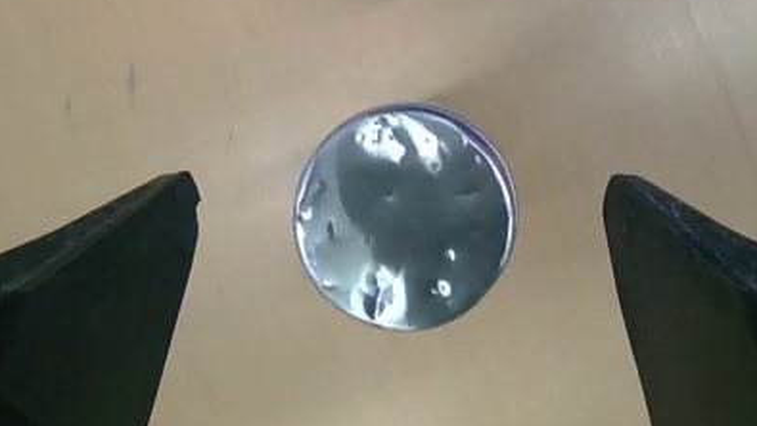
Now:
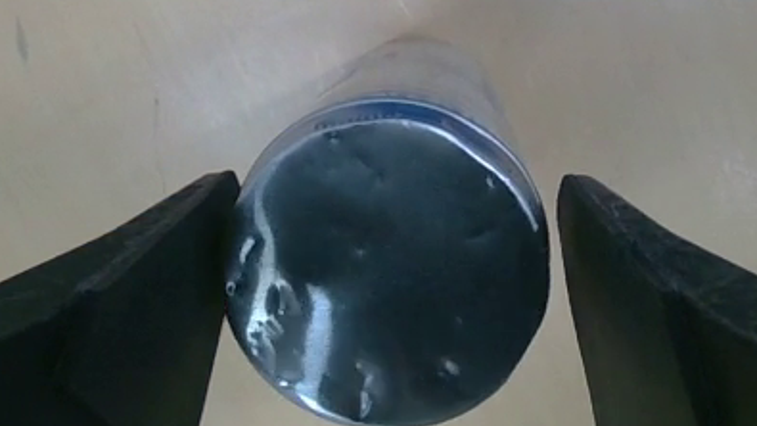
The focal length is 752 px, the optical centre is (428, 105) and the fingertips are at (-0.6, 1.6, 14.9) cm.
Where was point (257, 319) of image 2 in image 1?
[316, 240]
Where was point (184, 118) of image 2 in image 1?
[251, 152]
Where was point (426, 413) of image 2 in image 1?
[425, 318]
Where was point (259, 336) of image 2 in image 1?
[317, 251]
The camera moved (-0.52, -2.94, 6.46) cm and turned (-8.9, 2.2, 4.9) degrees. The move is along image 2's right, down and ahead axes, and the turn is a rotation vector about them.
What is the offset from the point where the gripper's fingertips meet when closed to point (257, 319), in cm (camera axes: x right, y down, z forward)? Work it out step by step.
Same point in image 1: (316, 240)
Lens distortion: small
Without the rotation = (316, 240) rotated by (8.9, -2.2, -4.9) degrees = (295, 133)
Shift in y = 133 - 319 = -186 px
Pixels from centre = 133 - 105 = 28 px
Depth = (focal length · move down - pixels from centre · move ahead) / shift = (752 · (-2.94) - 28 · 6.46) / (-186) = (-2210.88 - 180.88) / (-186) = -2391.76 / (-186) = 12.9 cm
Right of the camera = (x - centre x) · depth / focal length = (257 - 428) · 12.9 / 752 = -2.9 cm
Down from the camera = (y - centre y) · depth / focal length = (319 - 105) · 12.9 / 752 = 3.7 cm
Offset = (right, down, depth) - fingertips = (-2.9, 3.7, 12.9) - (-0.6, 1.6, 14.9) = (-2.3, 2.1, -2.0) cm
Between the fingers? maybe
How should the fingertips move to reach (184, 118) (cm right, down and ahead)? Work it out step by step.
Same point in image 1: (251, 152)
Lens distortion: small
Without the rotation = (251, 152) rotated by (8.9, -2.2, -4.9) degrees = (220, 51)
Shift in y = 51 - 118 = -67 px
Pixels from centre = 51 - 105 = -54 px
Depth = (focal length · move down - pixels from centre · move ahead) / shift = (752 · (-2.94) - (-54) · 6.46) / (-67) = (-2210.88 - (-348.84)) / (-67) = -1862.04 / (-67) = 27.8 cm
Right of the camera = (x - centre x) · depth / focal length = (184 - 428) · 27.8 / 752 = -9.0 cm
Down from the camera = (y - centre y) · depth / focal length = (118 - 105) · 27.8 / 752 = 0.5 cm
Offset = (right, down, depth) - fingertips = (-9.0, 0.5, 27.8) - (-0.6, 1.6, 14.9) = (-8.4, -1.1, 12.9) cm
Between the fingers? no
